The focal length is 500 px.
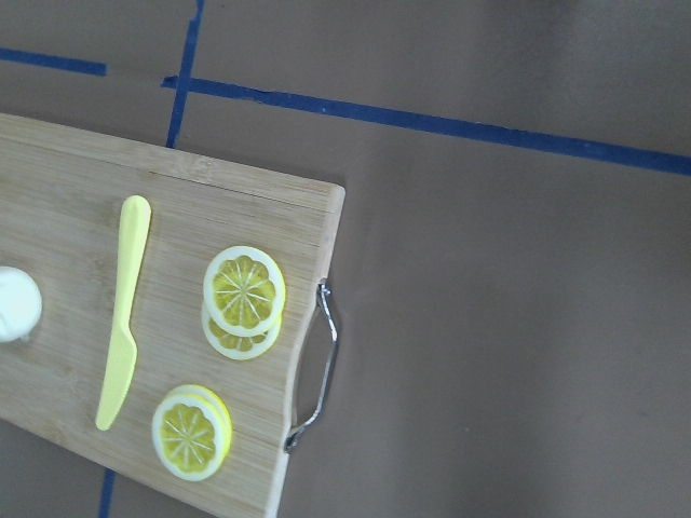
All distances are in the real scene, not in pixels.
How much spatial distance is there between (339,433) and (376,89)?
0.22 metres

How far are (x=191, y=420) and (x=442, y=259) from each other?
196 mm

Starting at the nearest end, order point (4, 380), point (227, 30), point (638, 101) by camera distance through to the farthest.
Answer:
point (638, 101)
point (227, 30)
point (4, 380)

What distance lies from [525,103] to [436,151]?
0.185 ft

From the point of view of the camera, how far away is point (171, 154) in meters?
0.35

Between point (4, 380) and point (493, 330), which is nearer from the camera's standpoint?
point (493, 330)

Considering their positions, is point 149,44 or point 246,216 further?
point 149,44

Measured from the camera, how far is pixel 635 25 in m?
0.27

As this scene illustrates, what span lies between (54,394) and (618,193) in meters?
0.41

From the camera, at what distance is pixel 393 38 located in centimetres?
31.0

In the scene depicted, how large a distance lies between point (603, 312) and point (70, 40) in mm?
423

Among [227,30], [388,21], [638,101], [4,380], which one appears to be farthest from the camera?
[4,380]

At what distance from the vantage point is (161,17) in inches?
14.17

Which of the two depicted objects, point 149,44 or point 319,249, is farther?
point 149,44

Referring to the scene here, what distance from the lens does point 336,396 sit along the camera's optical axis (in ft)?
1.07

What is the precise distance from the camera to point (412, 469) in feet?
1.03

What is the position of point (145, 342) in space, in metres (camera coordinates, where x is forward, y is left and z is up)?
(0.354, 0.143, -0.060)

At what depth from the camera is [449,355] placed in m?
0.30

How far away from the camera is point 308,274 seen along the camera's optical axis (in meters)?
0.31

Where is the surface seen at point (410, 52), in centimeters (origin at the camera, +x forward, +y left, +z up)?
(30.7, -3.9, 12.6)

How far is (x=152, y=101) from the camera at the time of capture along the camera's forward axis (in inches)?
14.32

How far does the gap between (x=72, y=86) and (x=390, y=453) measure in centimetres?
35.8

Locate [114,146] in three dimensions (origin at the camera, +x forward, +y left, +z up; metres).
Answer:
(0.367, 0.170, 0.082)
